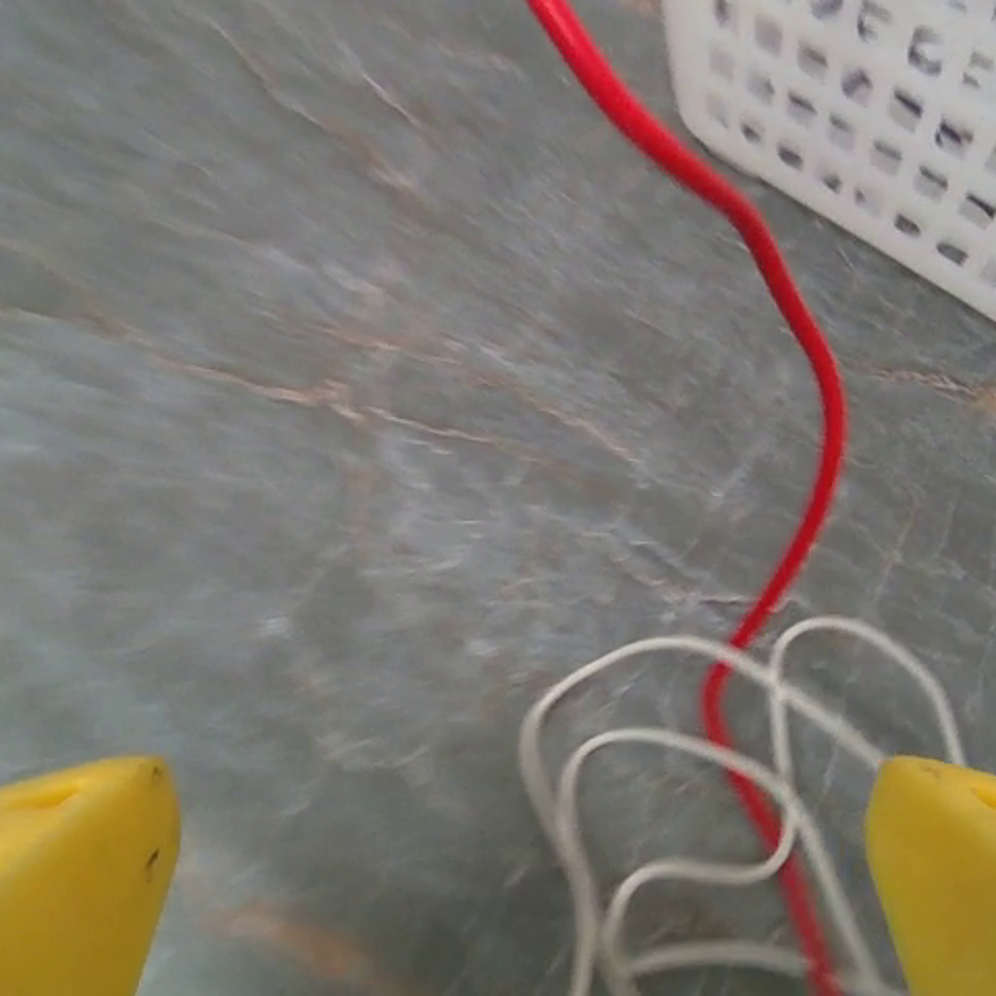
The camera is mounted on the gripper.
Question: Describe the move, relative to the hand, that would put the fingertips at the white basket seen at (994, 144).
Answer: 83 mm to the right / 66 mm up / 86 mm forward

